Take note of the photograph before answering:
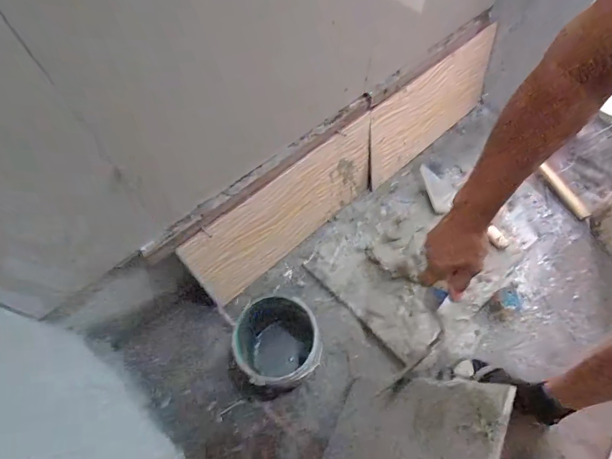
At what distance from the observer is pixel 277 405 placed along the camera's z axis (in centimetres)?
85.7

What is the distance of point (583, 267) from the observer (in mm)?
1034

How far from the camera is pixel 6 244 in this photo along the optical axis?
1.652 feet

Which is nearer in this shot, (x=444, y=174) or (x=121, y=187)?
(x=121, y=187)

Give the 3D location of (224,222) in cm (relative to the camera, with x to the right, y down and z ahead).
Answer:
(-18.7, -1.6, 80.1)

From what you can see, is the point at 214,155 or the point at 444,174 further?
the point at 444,174

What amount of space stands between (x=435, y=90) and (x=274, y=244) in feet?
2.308

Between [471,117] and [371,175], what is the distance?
0.536m

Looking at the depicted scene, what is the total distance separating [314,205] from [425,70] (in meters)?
0.501

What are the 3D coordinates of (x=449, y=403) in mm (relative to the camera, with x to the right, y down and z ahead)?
(159, 193, 386)

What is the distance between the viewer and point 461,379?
84.9 cm

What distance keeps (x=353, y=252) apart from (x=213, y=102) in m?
0.642

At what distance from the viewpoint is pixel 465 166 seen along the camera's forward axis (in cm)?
124.5

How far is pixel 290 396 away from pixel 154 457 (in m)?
0.332

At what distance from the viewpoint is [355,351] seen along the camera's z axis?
2.941 feet

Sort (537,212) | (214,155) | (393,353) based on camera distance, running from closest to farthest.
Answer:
(214,155) → (393,353) → (537,212)

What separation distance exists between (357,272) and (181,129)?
64.6 cm

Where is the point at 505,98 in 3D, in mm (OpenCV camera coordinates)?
(752, -495, 1312)

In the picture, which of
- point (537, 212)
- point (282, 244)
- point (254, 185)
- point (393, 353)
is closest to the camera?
point (254, 185)

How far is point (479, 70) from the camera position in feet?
3.933

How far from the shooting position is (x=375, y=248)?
3.352 feet

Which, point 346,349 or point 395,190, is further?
point 395,190

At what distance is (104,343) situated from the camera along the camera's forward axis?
2.866ft
